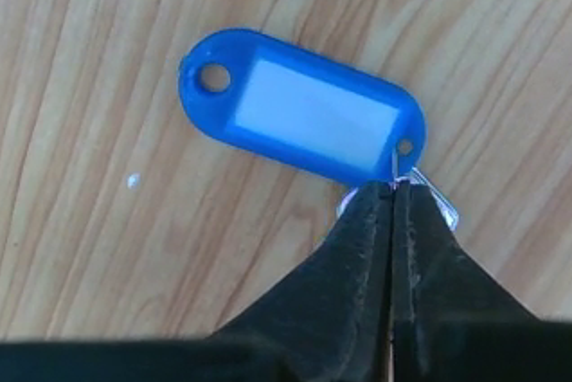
the blue tag at (285, 103) - width (cm): 2
the blue tag at (285, 103) z distance from camera (cm): 14
length estimate for the blue tag at (285, 103) (cm): 5
